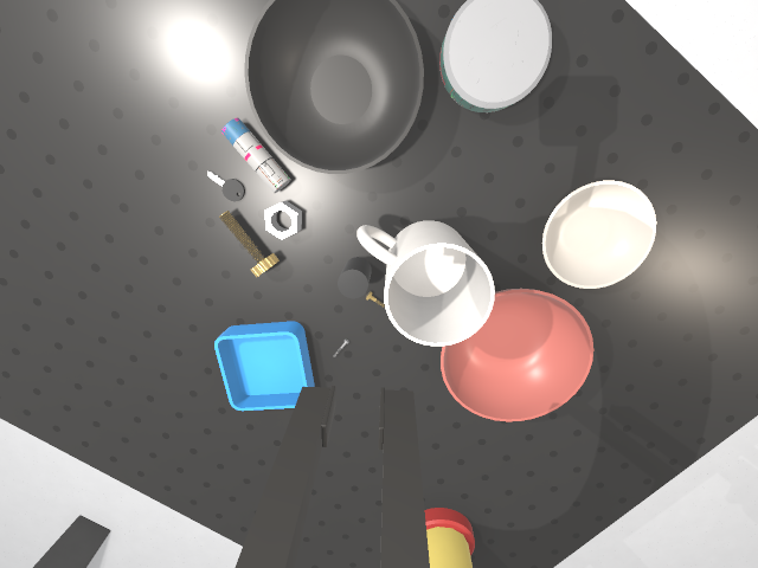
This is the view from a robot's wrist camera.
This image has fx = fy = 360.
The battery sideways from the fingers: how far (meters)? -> left: 0.111
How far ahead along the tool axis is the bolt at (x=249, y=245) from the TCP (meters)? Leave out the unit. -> 0.225
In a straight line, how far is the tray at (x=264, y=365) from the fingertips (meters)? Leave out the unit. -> 0.305
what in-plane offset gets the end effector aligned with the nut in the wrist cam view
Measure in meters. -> left: 0.103, up: 0.025
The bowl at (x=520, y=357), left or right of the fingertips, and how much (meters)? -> right: 0.159
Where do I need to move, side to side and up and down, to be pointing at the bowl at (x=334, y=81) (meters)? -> left: 0.038, up: 0.153
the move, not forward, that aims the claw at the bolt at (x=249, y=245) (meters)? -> left: 0.128, up: 0.005
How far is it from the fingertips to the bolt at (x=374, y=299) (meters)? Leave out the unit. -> 0.240
